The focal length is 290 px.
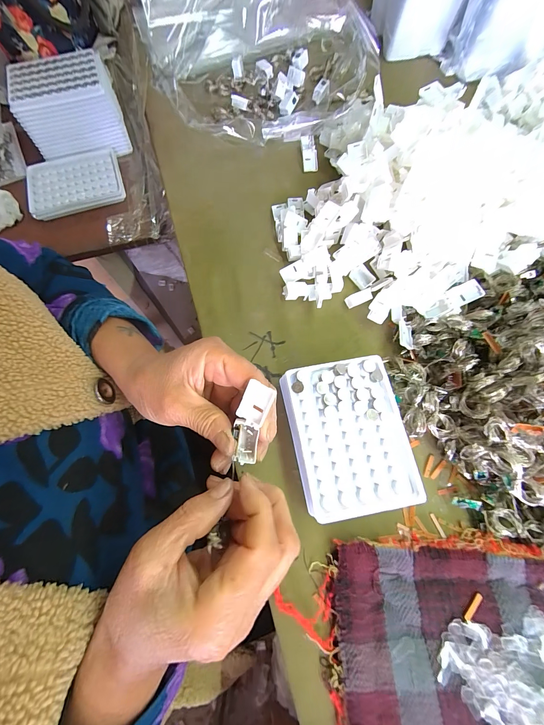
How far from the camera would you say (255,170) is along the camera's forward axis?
382 millimetres

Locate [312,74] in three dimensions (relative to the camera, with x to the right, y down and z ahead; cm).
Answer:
(6.0, -44.4, 41.5)

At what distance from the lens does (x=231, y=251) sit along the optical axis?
34.4 cm

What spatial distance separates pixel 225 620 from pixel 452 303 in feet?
1.03

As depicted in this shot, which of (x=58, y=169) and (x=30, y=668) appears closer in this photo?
(x=30, y=668)

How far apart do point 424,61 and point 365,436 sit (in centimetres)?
61.6

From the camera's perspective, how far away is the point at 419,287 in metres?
0.30

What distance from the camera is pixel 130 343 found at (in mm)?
249

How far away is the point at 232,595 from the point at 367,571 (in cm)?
15.6

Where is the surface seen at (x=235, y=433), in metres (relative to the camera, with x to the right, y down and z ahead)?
(-0.025, 0.046, 0.194)

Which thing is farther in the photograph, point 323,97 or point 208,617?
point 323,97

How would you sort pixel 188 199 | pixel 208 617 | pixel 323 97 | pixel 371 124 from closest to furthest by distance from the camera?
1. pixel 208 617
2. pixel 371 124
3. pixel 188 199
4. pixel 323 97

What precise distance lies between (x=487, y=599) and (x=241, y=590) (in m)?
0.23

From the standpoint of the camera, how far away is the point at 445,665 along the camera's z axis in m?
0.24

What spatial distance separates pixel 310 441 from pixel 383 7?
2.222 feet

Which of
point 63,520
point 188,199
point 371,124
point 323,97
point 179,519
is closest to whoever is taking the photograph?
point 179,519

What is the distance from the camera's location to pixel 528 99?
1.296 ft

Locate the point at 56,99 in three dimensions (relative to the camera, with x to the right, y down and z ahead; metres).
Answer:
(-0.294, -0.360, 0.356)

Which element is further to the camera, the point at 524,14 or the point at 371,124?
the point at 524,14

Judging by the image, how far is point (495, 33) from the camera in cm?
38.2

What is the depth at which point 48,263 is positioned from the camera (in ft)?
0.96

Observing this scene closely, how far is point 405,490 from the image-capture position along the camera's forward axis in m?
0.26

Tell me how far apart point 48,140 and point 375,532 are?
63.9cm
